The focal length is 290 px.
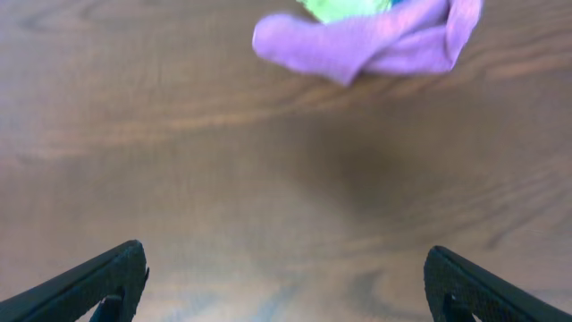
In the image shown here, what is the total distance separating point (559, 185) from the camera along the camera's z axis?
277 millimetres

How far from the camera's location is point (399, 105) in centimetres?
32.6

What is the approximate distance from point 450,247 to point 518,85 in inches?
8.07

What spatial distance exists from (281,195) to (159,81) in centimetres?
22.2

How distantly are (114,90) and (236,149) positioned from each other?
19.1 cm

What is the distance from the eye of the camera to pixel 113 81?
38.2 cm

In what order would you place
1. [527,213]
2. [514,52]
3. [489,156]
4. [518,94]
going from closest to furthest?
1. [527,213]
2. [489,156]
3. [518,94]
4. [514,52]

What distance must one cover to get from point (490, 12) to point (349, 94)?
21.6 cm

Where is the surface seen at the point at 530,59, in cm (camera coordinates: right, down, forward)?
(28.6, -11.6, 33.2)

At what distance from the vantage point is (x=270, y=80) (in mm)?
357

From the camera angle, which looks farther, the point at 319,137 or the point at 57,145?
the point at 57,145

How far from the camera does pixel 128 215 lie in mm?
310

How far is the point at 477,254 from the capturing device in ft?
0.86

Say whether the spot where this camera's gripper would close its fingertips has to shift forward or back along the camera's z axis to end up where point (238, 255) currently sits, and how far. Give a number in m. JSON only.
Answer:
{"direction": "forward", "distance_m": 0.188}

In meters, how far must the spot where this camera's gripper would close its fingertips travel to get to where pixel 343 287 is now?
0.20

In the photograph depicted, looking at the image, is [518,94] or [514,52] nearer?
[518,94]

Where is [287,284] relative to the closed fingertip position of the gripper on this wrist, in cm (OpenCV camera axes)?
(0.4, 8.1, 17.4)

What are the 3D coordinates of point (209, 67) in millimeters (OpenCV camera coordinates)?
(-95, -119, 375)

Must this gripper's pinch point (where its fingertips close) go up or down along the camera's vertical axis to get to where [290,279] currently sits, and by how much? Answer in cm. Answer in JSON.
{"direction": "down", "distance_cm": 7.7}

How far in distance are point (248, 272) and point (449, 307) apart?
8.65 inches

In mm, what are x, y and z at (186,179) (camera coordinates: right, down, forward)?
(-107, 22, 319)

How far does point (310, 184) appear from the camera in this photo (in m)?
0.30

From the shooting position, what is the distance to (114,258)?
0.261 feet

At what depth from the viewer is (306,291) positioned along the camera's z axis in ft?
0.87

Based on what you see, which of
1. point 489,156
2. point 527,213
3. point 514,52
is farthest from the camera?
point 514,52

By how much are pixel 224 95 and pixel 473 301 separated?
329 millimetres

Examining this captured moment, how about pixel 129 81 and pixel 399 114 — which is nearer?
pixel 399 114
